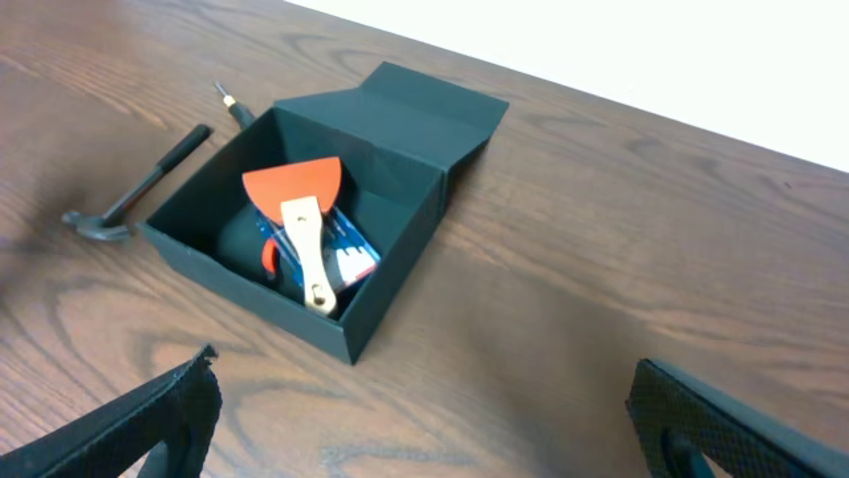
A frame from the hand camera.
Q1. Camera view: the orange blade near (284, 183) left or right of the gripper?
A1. left

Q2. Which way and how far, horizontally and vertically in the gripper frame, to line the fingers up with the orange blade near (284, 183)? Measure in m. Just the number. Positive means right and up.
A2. [-0.135, -0.056]

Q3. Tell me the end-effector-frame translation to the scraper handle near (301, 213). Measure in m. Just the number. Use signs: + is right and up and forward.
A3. [-0.111, -0.073, 0.297]

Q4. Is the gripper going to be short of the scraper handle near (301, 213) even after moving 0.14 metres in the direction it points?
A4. yes

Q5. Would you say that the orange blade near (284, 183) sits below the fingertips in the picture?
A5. no

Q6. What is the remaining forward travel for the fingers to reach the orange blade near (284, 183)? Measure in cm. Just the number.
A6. 33.0

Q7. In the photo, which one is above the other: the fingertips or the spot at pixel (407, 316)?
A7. the spot at pixel (407, 316)

